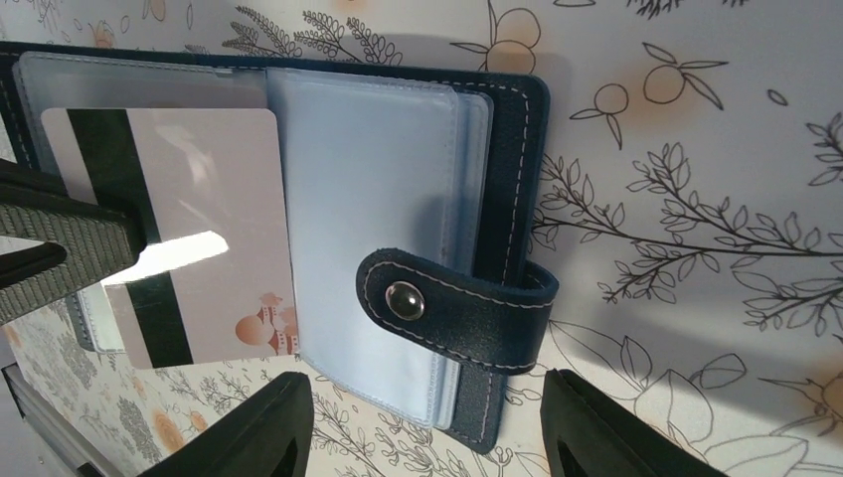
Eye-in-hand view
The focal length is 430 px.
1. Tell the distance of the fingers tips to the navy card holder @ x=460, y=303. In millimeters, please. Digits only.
22
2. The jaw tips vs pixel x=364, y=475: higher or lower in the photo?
higher
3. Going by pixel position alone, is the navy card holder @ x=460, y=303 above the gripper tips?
yes
